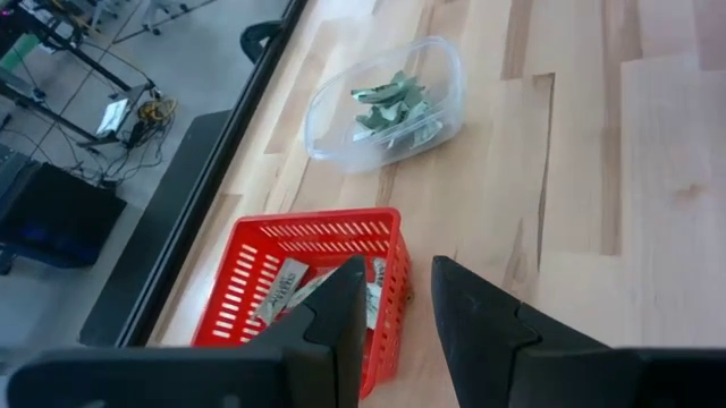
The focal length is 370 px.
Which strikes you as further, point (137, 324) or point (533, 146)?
point (137, 324)

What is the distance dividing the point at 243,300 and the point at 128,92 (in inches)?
128.73

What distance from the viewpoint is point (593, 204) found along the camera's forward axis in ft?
0.766

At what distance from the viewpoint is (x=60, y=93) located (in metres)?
3.568

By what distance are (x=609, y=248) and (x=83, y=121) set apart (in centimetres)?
389.7

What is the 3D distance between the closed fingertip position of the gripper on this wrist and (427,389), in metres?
0.155

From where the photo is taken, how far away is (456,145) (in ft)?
1.002

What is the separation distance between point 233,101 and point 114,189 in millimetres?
1016

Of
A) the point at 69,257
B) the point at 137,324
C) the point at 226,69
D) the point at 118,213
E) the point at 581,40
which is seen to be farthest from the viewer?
the point at 226,69

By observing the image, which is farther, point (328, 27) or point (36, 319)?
point (36, 319)

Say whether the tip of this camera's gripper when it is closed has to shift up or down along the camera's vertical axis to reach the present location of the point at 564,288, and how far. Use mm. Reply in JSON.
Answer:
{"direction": "down", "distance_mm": 29}

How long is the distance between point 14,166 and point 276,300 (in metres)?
2.543

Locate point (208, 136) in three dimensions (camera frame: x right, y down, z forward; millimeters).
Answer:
(-930, -421, 2147)

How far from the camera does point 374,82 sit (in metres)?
0.395

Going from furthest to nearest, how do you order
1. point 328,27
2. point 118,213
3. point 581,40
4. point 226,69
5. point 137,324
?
point 226,69
point 118,213
point 328,27
point 137,324
point 581,40

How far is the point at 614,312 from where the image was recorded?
0.664 feet

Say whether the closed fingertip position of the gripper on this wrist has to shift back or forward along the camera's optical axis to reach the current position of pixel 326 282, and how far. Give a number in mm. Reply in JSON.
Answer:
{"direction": "back", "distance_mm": 23}

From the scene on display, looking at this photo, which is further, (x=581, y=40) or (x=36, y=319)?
(x=36, y=319)

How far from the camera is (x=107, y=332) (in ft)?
5.610

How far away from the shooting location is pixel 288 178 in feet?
1.272

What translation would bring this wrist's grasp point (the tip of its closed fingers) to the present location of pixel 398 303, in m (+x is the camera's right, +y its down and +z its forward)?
(0.011, 0.044, 0.134)

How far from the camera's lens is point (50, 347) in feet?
6.181

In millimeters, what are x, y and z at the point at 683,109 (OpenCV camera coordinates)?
(204, -64, 234)

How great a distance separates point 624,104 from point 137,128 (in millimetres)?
3005

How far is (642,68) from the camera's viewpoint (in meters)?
0.260

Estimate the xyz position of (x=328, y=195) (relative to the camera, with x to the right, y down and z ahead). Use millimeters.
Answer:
(-36, -12, 348)

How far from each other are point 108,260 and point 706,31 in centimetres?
245.4
